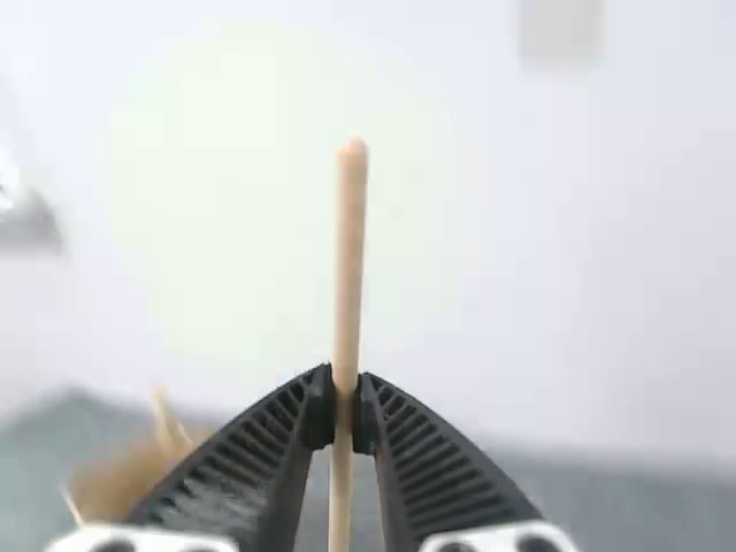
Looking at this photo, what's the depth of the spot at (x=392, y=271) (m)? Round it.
0.47
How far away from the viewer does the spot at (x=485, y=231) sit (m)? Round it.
0.43
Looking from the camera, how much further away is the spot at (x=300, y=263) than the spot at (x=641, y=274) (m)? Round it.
0.10
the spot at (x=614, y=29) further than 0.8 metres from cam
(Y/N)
N
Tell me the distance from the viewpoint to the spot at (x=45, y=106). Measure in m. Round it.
0.51
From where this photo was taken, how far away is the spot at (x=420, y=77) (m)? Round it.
0.40
